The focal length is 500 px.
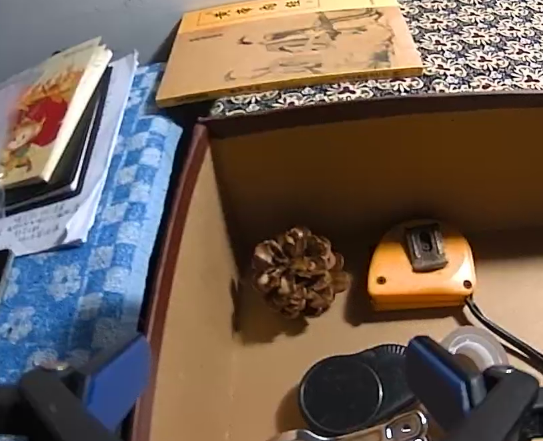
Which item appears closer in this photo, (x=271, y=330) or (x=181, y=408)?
(x=181, y=408)

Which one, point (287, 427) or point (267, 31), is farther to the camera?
point (267, 31)

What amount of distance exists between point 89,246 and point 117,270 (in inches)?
1.53

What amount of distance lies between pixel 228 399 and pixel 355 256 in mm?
114

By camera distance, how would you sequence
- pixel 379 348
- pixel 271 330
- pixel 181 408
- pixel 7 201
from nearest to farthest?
pixel 181 408, pixel 379 348, pixel 271 330, pixel 7 201

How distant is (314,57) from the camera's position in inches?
17.59

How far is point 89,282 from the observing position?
0.348 m

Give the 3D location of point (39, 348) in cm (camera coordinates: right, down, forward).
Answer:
(-16.6, 9.1, 31.7)

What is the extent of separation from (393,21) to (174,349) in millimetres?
411

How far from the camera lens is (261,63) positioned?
0.454 m

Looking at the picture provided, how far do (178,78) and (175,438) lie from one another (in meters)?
0.370

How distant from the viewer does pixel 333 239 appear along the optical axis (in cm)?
29.9

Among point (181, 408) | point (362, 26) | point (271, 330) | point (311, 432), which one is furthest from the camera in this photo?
point (362, 26)

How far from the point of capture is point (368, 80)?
0.427 meters

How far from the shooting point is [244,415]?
251mm

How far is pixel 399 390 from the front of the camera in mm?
230

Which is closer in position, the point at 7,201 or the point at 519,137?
the point at 519,137

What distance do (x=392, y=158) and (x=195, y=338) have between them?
0.441 ft

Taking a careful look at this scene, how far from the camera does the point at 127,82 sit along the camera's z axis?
1.683ft

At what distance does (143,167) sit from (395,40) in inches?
10.41

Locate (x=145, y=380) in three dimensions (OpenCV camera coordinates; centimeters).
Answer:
(-3.5, 4.4, 12.9)

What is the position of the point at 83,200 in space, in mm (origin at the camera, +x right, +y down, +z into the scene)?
(-161, -17, 404)

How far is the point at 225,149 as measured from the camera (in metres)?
0.250
